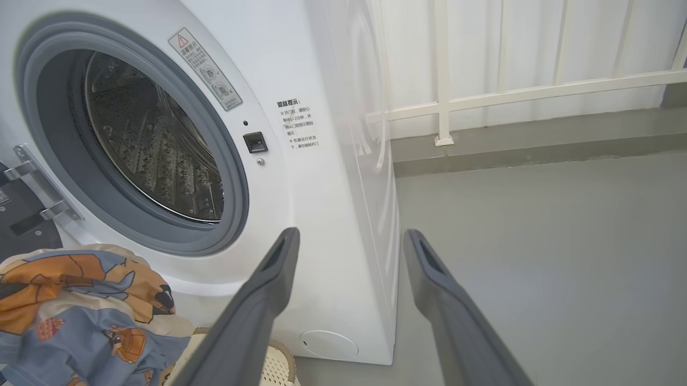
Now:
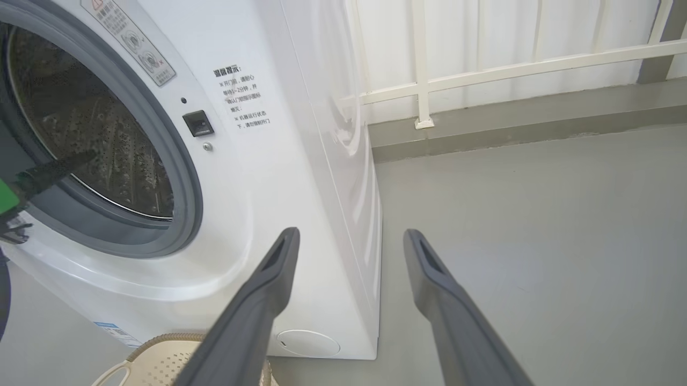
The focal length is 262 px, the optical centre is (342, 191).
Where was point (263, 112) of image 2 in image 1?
[313, 137]
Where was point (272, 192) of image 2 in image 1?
[313, 203]
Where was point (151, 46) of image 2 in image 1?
[223, 78]
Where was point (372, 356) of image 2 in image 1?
[389, 361]
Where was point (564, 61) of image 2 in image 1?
[585, 84]
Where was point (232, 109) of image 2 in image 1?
[288, 133]
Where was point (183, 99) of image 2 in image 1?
[245, 122]
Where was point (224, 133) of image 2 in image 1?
[277, 152]
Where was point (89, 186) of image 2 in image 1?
[141, 189]
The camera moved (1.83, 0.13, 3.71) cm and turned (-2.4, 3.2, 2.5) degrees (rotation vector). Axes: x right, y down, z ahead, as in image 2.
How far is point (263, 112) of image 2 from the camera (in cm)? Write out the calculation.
Match in image 1: (313, 137)
Lens distortion: small
With the camera's turn undone = (313, 137) rotated by (2.4, -3.2, -2.5) degrees = (295, 127)
Disparity in x = 295 − 263 = 32 px
Pixels from centre = 295 − 342 = -47 px
Depth = (focal length × move right − pixels from centre × move ahead) / disparity = (262 × 1.83 − (-47) × 3.71) / 32 = (479.46 − (-174.37)) / 32 = 653.83 / 32 = 20.4 cm
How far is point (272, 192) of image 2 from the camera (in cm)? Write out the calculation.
Match in image 1: (313, 203)
Lens distortion: small
With the camera's turn undone = (313, 203) rotated by (2.4, -3.2, -2.5) degrees = (298, 194)
Disparity in x = 298 − 272 = 26 px
Pixels from centre = 298 − 342 = -44 px
Depth = (focal length × move right − pixels from centre × move ahead) / disparity = (262 × 1.83 − (-44) × 3.71) / 26 = (479.46 − (-163.24)) / 26 = 642.7 / 26 = 24.7 cm
